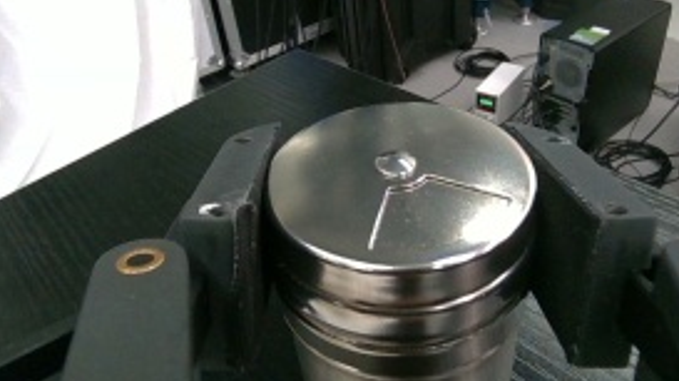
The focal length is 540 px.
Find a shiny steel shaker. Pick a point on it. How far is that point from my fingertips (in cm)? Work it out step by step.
Where the fingertips would meet: pixel (385, 166), depth ~ 11.2 cm
Shiny steel shaker: pixel (404, 183), depth ~ 8.1 cm
Ahead = object depth - fingertip depth = 8.1 - 11.2 = -3.1 cm
Right of the fingertips ~ 0.0 cm
Down from the fingertips ~ 0.1 cm
Total distance = sqrt(ahead**2 + right**2 + down**2) = sqrt((-3.1)**2 + 0.0**2 + 0.1**2) = 3.1 cm
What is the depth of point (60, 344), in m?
0.066
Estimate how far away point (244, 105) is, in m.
0.263
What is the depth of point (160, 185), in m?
0.219
